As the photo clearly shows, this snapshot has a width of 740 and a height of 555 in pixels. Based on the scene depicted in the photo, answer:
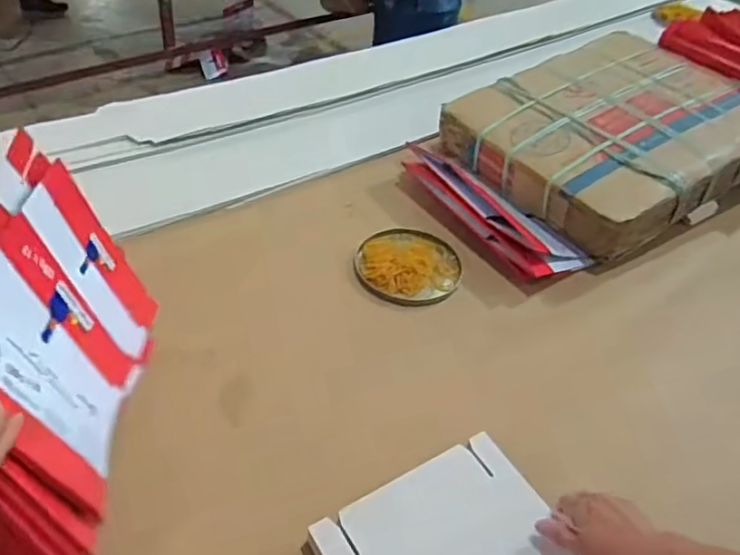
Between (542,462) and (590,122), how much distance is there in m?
0.710

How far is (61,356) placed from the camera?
0.646 metres

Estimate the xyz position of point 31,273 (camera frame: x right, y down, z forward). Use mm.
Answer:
(-336, -4, 617)

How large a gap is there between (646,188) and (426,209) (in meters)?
0.374

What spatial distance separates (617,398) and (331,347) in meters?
0.608

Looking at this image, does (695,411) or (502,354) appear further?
(502,354)

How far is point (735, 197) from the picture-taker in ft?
4.319

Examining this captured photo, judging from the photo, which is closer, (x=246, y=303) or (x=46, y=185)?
(x=46, y=185)

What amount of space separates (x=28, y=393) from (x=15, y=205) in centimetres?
18.1

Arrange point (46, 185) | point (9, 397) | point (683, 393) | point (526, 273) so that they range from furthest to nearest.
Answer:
point (683, 393) → point (526, 273) → point (46, 185) → point (9, 397)

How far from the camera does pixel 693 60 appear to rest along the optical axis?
1.343 meters

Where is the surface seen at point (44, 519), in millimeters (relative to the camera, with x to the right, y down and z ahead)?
(-293, 218, 560)

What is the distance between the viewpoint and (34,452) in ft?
1.855

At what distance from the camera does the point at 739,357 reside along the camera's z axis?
102.6cm

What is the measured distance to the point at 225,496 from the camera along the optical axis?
2.246 feet

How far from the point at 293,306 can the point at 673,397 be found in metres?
0.712

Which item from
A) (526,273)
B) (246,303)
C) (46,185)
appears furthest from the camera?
(526,273)

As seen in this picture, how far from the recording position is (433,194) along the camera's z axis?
113.5 cm

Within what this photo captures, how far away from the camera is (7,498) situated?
523mm

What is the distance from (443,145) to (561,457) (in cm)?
69.9

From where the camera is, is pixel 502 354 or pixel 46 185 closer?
pixel 46 185

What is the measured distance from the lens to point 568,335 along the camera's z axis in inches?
49.80

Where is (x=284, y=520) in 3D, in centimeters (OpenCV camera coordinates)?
(-9.2, 26.1, 66.7)
